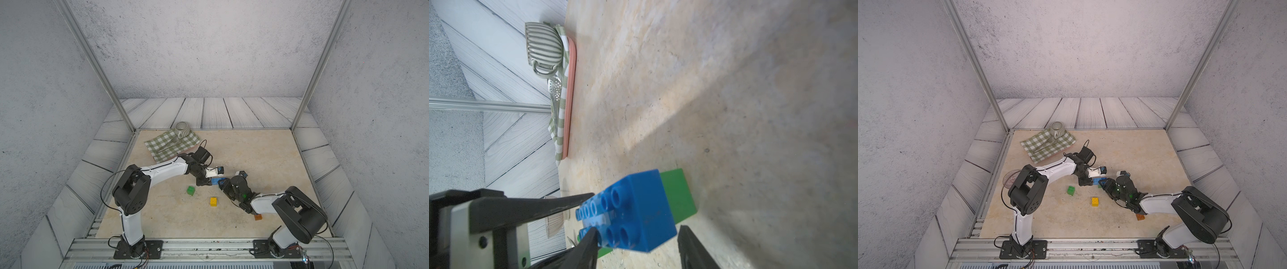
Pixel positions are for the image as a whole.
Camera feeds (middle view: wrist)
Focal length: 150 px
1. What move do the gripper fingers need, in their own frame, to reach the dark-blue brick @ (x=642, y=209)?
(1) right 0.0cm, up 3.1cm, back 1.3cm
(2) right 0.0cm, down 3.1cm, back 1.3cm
1
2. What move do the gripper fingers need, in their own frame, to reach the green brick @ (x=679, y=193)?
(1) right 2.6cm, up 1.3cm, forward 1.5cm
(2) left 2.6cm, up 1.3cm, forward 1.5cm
1
